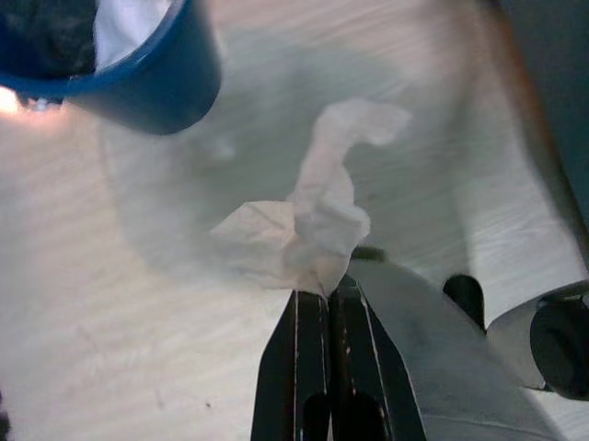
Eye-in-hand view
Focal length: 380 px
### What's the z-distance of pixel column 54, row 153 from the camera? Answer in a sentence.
Measured from the camera, pixel column 54, row 153 is 590 mm away.

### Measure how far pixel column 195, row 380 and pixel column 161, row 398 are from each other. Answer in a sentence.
The distance from pixel column 195, row 380 to pixel column 161, row 398 is 59 mm.

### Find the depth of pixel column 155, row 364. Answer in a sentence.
In this image, the depth of pixel column 155, row 364 is roughly 585 mm.

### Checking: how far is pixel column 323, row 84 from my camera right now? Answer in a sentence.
The distance between the lens and pixel column 323, row 84 is 588 mm.

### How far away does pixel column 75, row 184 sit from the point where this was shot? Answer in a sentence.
The distance between the lens and pixel column 75, row 184 is 589 mm.

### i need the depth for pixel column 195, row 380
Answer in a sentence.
As far as I can tell, pixel column 195, row 380 is 587 mm from the camera.

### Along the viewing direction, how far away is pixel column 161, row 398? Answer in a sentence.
The distance from the camera to pixel column 161, row 398 is 584 mm.

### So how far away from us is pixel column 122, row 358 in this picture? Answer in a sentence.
The distance between the lens and pixel column 122, row 358 is 582 mm.

